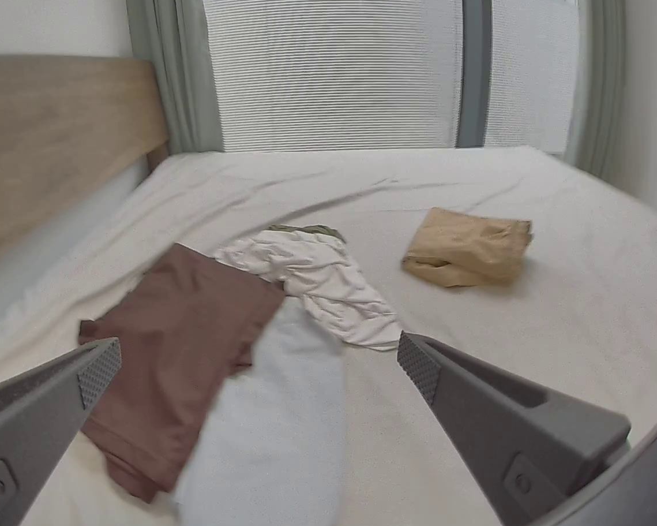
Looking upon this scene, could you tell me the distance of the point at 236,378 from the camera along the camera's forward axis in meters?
0.36

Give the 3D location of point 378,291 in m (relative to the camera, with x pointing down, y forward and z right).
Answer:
(0.052, 0.563, 0.090)

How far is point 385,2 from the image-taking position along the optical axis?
1.12 metres

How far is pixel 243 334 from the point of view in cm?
38.0

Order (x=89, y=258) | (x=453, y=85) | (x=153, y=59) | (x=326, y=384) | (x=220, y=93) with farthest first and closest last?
(x=453, y=85), (x=220, y=93), (x=153, y=59), (x=89, y=258), (x=326, y=384)

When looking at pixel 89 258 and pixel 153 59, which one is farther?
pixel 153 59

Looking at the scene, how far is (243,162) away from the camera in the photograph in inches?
44.44

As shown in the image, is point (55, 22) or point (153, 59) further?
point (153, 59)

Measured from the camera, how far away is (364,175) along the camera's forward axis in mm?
1042

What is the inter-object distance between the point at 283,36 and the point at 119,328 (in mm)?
1407

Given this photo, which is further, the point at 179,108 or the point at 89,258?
the point at 179,108

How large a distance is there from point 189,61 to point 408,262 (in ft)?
3.85

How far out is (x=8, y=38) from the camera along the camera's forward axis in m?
0.28

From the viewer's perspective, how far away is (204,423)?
294 millimetres

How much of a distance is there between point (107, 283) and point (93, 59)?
2.360 ft

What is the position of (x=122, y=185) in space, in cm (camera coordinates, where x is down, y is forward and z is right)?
(-26.3, 90.2, -75.5)

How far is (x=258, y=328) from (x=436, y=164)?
1.07m

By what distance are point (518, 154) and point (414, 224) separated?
42.49 inches

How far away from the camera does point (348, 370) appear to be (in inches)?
16.65

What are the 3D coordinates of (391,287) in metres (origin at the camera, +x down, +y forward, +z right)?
(0.046, 0.571, 0.116)

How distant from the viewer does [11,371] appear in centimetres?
27.5

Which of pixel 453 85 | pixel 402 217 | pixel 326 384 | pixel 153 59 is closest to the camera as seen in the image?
pixel 326 384

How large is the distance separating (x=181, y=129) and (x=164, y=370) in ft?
4.01
